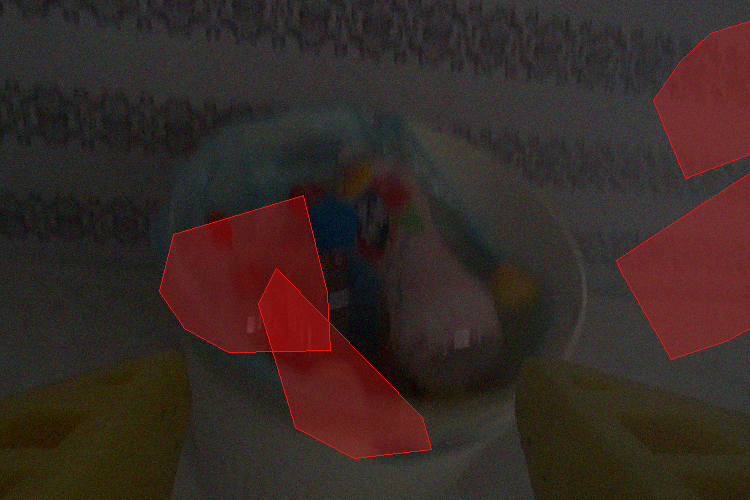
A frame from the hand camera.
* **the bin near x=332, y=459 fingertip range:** 8 inches
